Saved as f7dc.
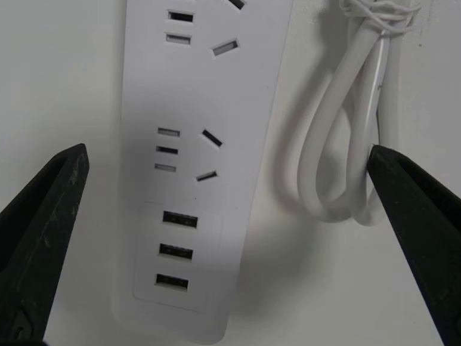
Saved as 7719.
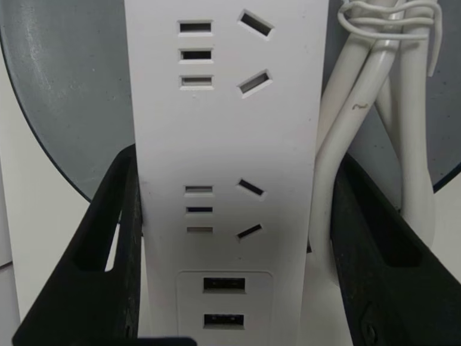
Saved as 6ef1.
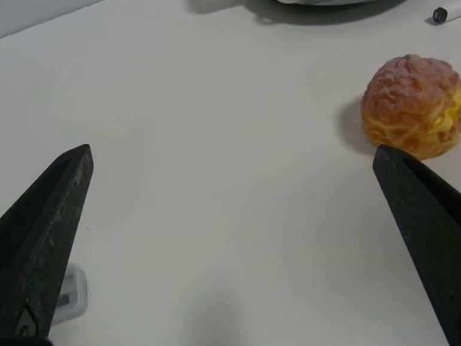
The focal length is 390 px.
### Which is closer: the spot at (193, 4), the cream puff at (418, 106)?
cream puff at (418, 106)

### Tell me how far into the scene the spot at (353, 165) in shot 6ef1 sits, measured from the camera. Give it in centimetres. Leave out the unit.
30.5

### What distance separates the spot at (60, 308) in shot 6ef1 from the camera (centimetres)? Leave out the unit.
25.6

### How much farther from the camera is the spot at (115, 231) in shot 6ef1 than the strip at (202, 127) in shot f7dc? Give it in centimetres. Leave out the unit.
17.7

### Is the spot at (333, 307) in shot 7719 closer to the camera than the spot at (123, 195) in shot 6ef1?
Yes

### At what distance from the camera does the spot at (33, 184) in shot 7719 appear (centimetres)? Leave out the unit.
22.8

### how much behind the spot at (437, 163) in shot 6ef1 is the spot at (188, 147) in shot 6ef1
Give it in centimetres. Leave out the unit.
4.6

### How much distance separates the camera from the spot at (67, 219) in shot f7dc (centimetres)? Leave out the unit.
10.0

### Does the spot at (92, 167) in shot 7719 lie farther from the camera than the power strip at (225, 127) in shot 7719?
Yes

